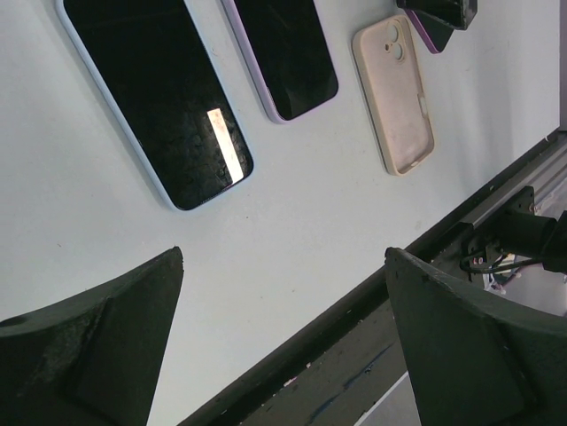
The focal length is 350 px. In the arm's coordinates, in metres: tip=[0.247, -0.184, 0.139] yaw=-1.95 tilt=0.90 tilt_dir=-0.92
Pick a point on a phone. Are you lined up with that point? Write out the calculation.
Phone: at (140, 48)
Where the gripper would land, going straight down: (188, 218)
Offset right in the image ≈ -0.030 m
Offset up in the image ≈ 0.112 m
Image right, in the arm's axes = (cos(yaw), sin(yaw)) = (cos(-1.95), sin(-1.95)) = (-0.370, -0.929)
Image up, in the arm's axes = (-sin(yaw), cos(yaw)) = (0.929, -0.370)
Move = offset right × image right + offset up × image up = -0.030 × (-0.370, -0.929) + 0.112 × (0.929, -0.370) = (0.115, -0.014) m
Target = tip + move = (0.247, -0.184) + (0.115, -0.014) = (0.362, -0.198) m
Distance to move = √(0.115² + (-0.014)²) = 0.116 m
Lined up (within 0.02 m)? 0.116 ≥ 0.02, so no
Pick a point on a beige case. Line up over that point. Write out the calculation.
Beige case: at (391, 77)
Where the gripper would land, going straight down: (188, 218)
Offset right in the image ≈ 0.214 m
Offset up in the image ≈ 0.126 m
Image right, in the arm's axes = (cos(yaw), sin(yaw)) = (cos(-1.95), sin(-1.95)) = (-0.370, -0.929)
Image up, in the arm's axes = (-sin(yaw), cos(yaw)) = (0.929, -0.370)
Move = offset right × image right + offset up × image up = 0.214 × (-0.370, -0.929) + 0.126 × (0.929, -0.370) = (0.038, -0.245) m
Target = tip + move = (0.247, -0.184) + (0.038, -0.245) = (0.285, -0.429) m
Distance to move = √(0.038² + (-0.245)²) = 0.248 m
Lined up already (within 0.02 m)? 0.248 ≥ 0.02, so no
